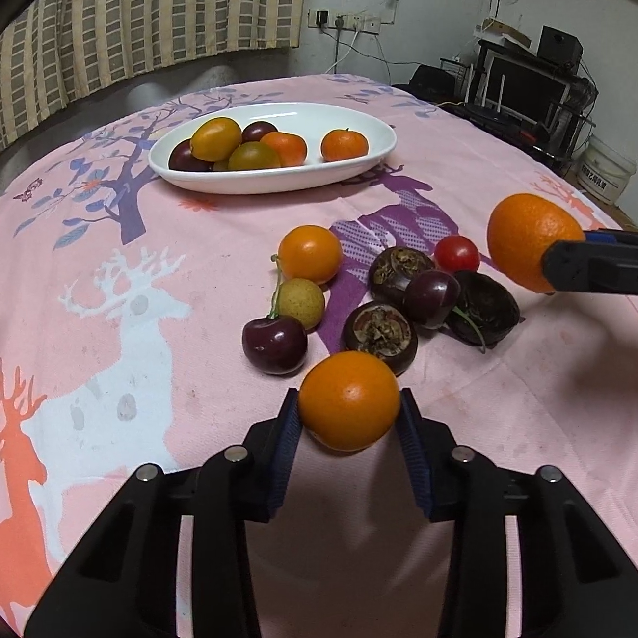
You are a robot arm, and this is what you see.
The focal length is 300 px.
**Question:** Is the orange near (349, 400) more than 2 cm wide, edge to edge? (Y/N)
**Answer:** Y

**Question:** What distance separates the orange near (349, 400) from the cherry near (274, 345)? Answer in cm. Tell me briefly.
**Answer:** Looks like 4.4 cm.

**Question:** The cherry near (274, 345) and the orange near (349, 400): which is further from the camera? Tell me briefly.
**Answer:** The cherry is further away.

